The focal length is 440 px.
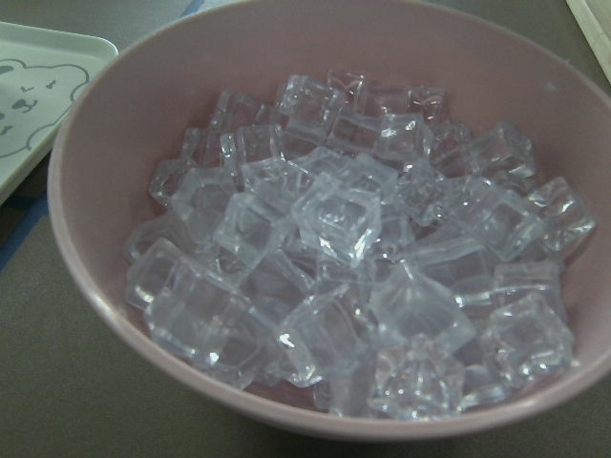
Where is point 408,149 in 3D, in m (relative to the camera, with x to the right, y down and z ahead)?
(0.048, -0.039, 0.210)

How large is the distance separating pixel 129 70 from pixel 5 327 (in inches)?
5.26

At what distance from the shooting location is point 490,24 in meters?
0.200

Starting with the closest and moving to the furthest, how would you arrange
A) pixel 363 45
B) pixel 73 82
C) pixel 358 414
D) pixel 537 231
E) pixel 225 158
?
pixel 358 414
pixel 537 231
pixel 225 158
pixel 363 45
pixel 73 82

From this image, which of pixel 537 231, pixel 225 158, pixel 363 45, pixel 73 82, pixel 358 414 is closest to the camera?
pixel 358 414

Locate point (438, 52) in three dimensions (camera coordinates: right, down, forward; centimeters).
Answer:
(6.5, -8.8, 21.7)

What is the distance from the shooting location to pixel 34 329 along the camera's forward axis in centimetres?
20.7

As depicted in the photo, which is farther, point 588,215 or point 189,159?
point 189,159

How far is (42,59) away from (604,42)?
450 mm

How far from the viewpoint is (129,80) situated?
0.178m

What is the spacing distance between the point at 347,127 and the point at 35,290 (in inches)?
6.86

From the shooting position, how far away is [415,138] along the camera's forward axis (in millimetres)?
211

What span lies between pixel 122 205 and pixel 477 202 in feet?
0.465

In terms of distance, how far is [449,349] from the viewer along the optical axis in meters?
0.137

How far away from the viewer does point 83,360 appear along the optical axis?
7.85 inches

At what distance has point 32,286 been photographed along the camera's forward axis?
221 millimetres

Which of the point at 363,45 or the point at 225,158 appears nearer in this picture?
the point at 225,158

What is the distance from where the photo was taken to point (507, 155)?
20.0cm

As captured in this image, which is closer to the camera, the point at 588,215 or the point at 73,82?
the point at 588,215

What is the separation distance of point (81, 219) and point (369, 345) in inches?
3.93

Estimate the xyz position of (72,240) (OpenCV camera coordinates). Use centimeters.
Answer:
(-6.4, 0.3, 12.1)

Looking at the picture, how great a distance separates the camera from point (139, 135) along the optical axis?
18.7 cm

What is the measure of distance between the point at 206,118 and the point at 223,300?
0.364 feet
